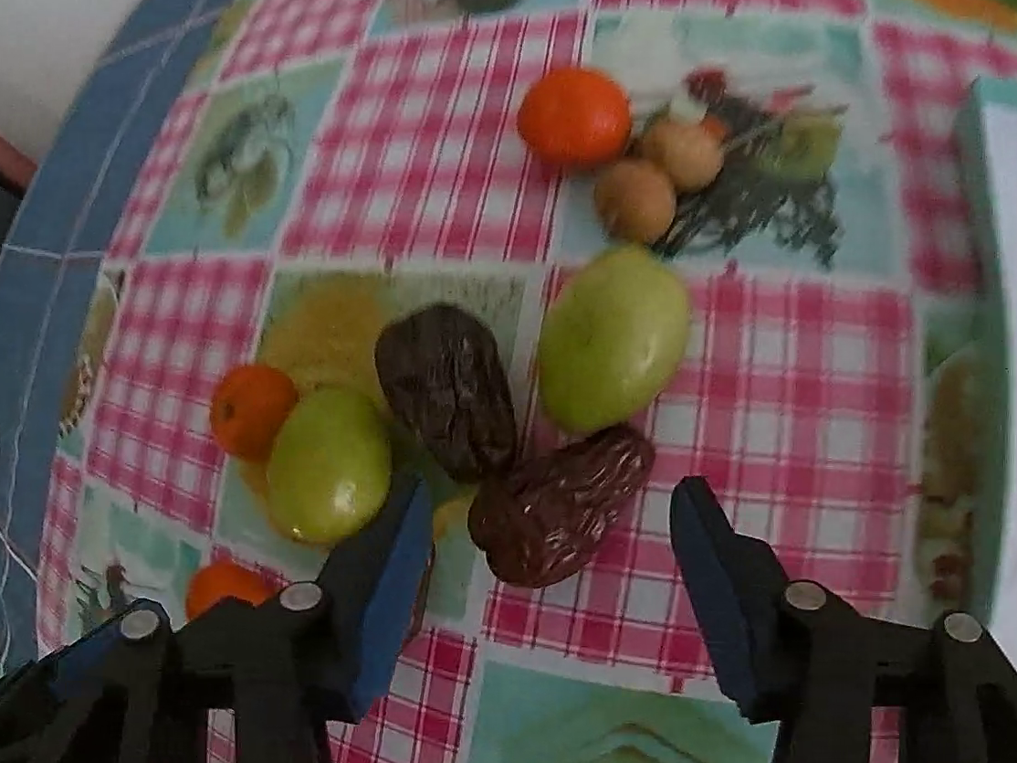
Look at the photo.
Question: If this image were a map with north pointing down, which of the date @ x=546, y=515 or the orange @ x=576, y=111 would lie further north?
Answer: The date.

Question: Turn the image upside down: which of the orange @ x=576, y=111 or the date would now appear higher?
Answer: The date.

